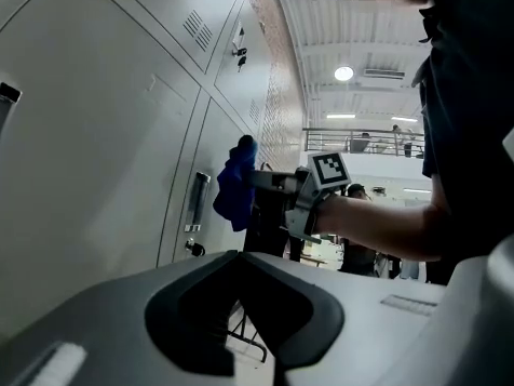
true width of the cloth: 7 cm
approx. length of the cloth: 16 cm
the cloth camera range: 28 cm
